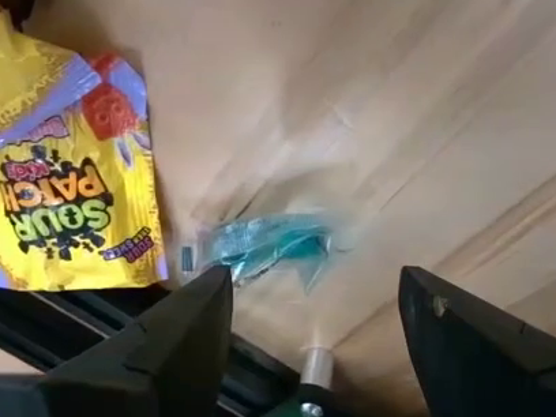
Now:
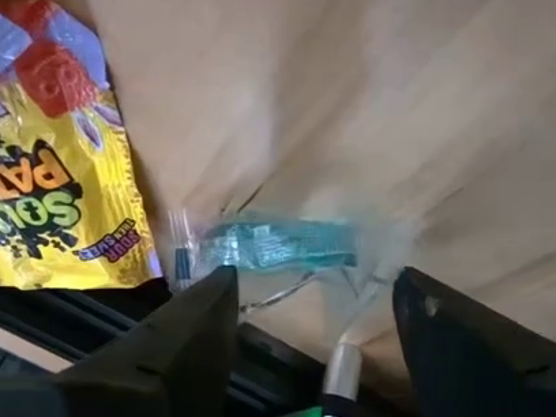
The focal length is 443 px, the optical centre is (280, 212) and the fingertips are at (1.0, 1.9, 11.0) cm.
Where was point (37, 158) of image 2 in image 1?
[83, 172]
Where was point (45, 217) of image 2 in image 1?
[81, 221]
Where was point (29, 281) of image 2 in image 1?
[54, 283]
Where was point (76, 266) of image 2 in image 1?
[99, 266]
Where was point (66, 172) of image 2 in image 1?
[103, 184]
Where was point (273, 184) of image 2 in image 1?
[262, 197]
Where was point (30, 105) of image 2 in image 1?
[86, 129]
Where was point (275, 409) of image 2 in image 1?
[259, 410]
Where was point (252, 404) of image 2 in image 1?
[236, 408]
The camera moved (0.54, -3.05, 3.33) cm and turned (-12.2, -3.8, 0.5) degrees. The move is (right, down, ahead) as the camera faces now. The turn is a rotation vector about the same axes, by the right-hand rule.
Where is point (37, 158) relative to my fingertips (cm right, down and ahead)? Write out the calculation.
Same point in image 1: (83, 172)
Lens distortion: small
Corrected for the turn = (83, 172) rotated by (12.2, 3.8, -0.5) degrees = (109, 78)
Shift in y = 78 - 158 = -80 px
Pixels from centre = 78 - 212 = -134 px
Depth = (focal length * move down - pixels from centre * move ahead) / shift = (443 * (-3.05) - (-134) * 3.33) / (-80) = (-1351.15 - (-446.22)) / (-80) = -904.93 / (-80) = 11.3 cm
Right of the camera = (x - centre x) * depth / focal length = (37 - 280) * 11.3 / 443 = -6.2 cm
Down from the camera = (y - centre y) * depth / focal length = (158 - 212) * 11.3 / 443 = -1.4 cm
From the fingertips = (right, down, depth) - fingertips = (-6.2, -1.4, 11.3) - (1.0, 1.9, 11.0) = (-7.2, -3.3, 0.3) cm
Would closing now pinch that exact spot? no
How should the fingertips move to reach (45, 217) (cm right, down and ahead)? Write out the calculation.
Same point in image 1: (81, 221)
Lens distortion: small
Corrected for the turn = (81, 221) rotated by (12.2, 3.8, -0.5) degrees = (112, 128)
Shift in y = 128 - 217 = -89 px
Pixels from centre = 128 - 212 = -84 px
Depth = (focal length * move down - pixels from centre * move ahead) / shift = (443 * (-3.05) - (-84) * 3.33) / (-89) = (-1351.15 - (-279.72)) / (-89) = -1071.43 / (-89) = 12.0 cm
Right of the camera = (x - centre x) * depth / focal length = (45 - 280) * 12.0 / 443 = -6.4 cm
Down from the camera = (y - centre y) * depth / focal length = (217 - 212) * 12.0 / 443 = 0.1 cm
From the fingertips = (right, down, depth) - fingertips = (-6.4, 0.1, 12.0) - (1.0, 1.9, 11.0) = (-7.4, -1.8, 1.0) cm
Would closing now pinch that exact spot? no
